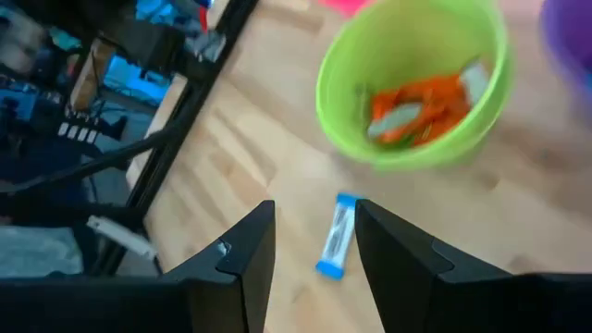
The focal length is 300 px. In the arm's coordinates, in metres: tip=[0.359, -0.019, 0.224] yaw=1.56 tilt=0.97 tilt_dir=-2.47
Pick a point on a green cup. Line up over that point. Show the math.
Green cup: at (410, 41)
Where the gripper would land: (477, 248)
Offset right in the picture ≈ -0.009 m
Offset up in the picture ≈ 0.189 m
Picture right, in the arm's axes = (cos(yaw), sin(yaw)) = (cos(1.56), sin(1.56)) = (0.011, 1.000)
Picture up, in the arm's axes = (-sin(yaw), cos(yaw)) = (-1.000, 0.011)
Move = offset right * picture right + offset up * picture up = -0.009 * (0.011, 1.000) + 0.189 * (-1.000, 0.011) = (-0.189, -0.007) m
Target = tip + move = (0.359, -0.019) + (-0.189, -0.007) = (0.170, -0.026) m
Distance to move = sqrt((-0.189)^2 + (-0.007)^2) = 0.189 m
Lined up to begin with (within 0.02 m)? 0.189 >= 0.02, so no
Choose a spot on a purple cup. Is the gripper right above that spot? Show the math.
Purple cup: at (566, 17)
Where the gripper would land: (477, 248)
Offset right in the picture ≈ 0.094 m
Offset up in the picture ≈ 0.135 m
Picture right, in the arm's axes = (cos(yaw), sin(yaw)) = (cos(1.56), sin(1.56)) = (0.011, 1.000)
Picture up, in the arm's axes = (-sin(yaw), cos(yaw)) = (-1.000, 0.011)
Move = offset right * picture right + offset up * picture up = 0.094 * (0.011, 1.000) + 0.135 * (-1.000, 0.011) = (-0.134, 0.095) m
Target = tip + move = (0.359, -0.019) + (-0.134, 0.095) = (0.225, 0.076) m
Distance to move = sqrt((-0.134)^2 + 0.095^2) = 0.164 m
Lined up (within 0.02 m)? 0.164 >= 0.02, so no
